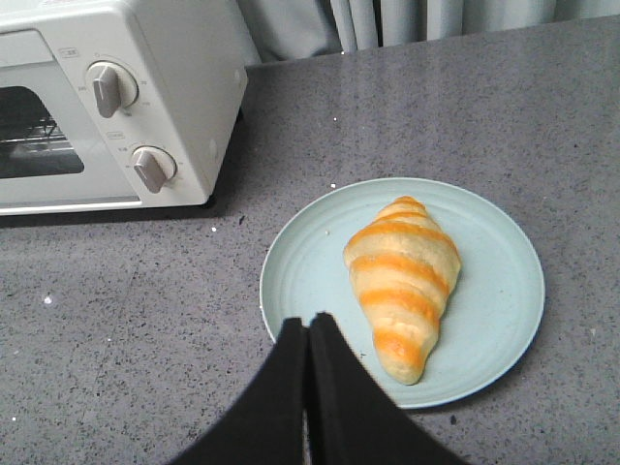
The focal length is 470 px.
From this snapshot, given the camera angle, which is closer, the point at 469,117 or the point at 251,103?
the point at 469,117

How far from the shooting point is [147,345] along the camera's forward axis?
1.201ft

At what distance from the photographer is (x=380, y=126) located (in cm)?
50.7

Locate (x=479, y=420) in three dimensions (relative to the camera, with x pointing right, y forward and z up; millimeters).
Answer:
(100, 290, -120)

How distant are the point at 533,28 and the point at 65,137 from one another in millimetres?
540

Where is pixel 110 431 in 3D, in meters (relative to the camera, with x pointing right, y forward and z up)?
(-0.137, 0.324, -0.142)

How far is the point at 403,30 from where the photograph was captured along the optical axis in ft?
2.012

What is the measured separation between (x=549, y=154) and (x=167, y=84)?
1.100ft

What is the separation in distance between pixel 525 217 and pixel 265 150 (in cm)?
26.6

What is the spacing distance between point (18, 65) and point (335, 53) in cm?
40.7

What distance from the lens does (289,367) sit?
0.087m

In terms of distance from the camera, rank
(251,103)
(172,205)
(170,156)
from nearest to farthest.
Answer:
(170,156) → (172,205) → (251,103)

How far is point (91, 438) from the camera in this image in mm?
323

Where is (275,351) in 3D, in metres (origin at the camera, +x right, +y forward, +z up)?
(-0.008, 0.094, -0.025)

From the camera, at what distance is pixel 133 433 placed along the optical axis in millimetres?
320

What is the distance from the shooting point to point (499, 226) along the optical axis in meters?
0.364

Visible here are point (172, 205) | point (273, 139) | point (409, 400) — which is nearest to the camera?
point (409, 400)

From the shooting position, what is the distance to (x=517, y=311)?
32.5cm

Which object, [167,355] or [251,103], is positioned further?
[251,103]

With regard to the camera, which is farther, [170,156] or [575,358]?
[170,156]

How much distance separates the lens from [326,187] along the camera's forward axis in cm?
45.5

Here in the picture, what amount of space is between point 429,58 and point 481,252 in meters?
0.311

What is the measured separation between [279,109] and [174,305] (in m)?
0.276
